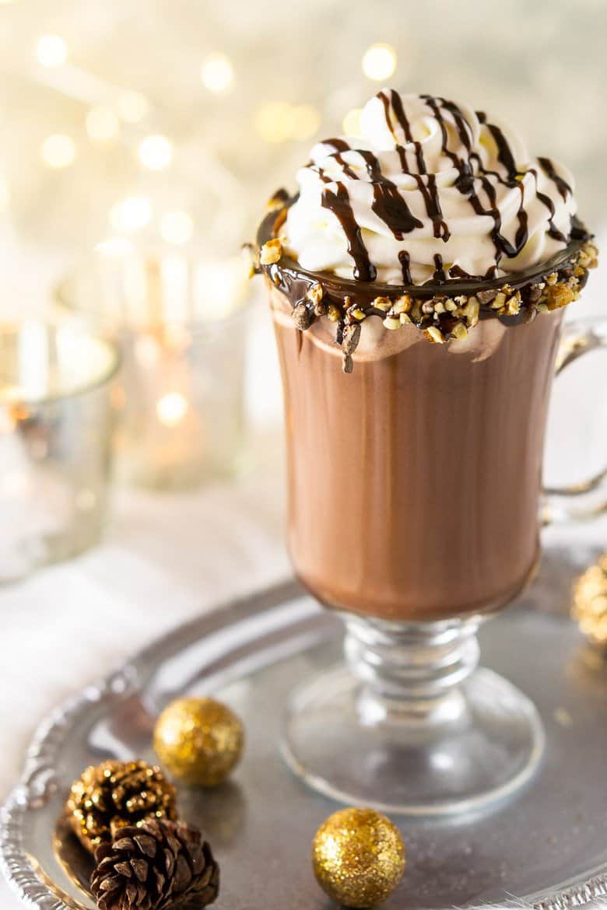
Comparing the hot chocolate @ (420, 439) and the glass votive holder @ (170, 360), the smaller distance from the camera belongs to the hot chocolate.
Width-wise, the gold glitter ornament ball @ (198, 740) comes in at 2.5 centimetres.
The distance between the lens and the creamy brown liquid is 46.2 centimetres.
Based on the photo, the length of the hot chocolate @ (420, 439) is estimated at 18.4 centimetres.
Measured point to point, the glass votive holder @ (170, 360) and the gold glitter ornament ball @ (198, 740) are 19.4 centimetres apart.
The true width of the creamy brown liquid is 6.9 centimetres.
